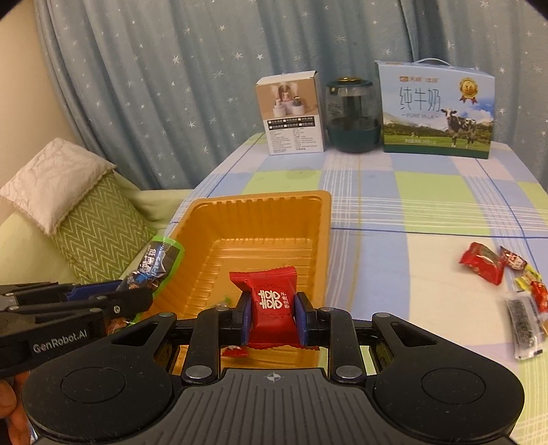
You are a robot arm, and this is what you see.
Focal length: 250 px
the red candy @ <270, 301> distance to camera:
5.3 inches
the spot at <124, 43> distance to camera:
27.0 inches
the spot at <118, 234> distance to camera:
36.7 inches
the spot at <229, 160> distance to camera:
25.7 inches
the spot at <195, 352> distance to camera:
2.6 inches
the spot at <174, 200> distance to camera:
38.9 inches
